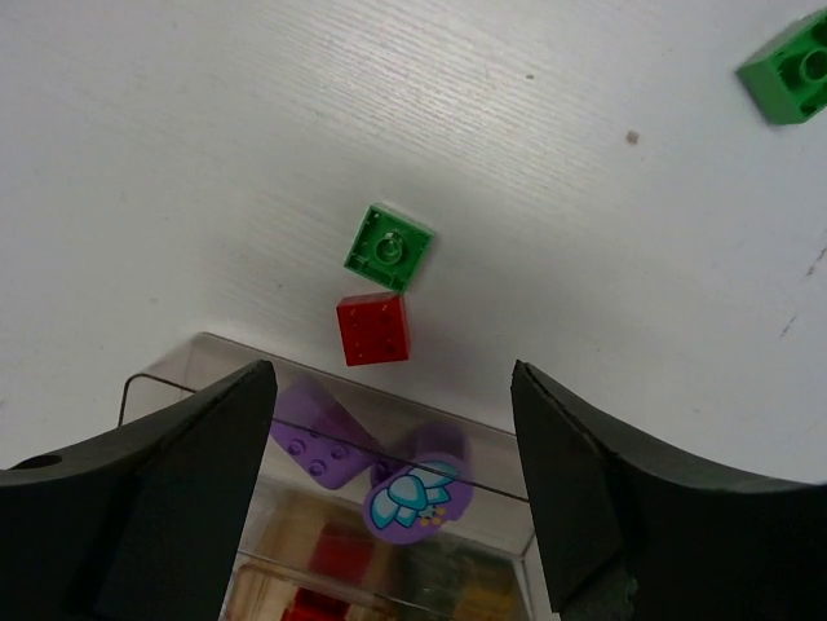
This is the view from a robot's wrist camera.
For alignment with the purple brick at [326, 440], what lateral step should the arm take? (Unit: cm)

Left by 4.0 centimeters.

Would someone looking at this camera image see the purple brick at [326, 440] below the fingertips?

Yes.

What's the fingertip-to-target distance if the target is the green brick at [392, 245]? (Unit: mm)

101 millimeters.

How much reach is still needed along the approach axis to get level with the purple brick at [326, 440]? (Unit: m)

0.036 meters.

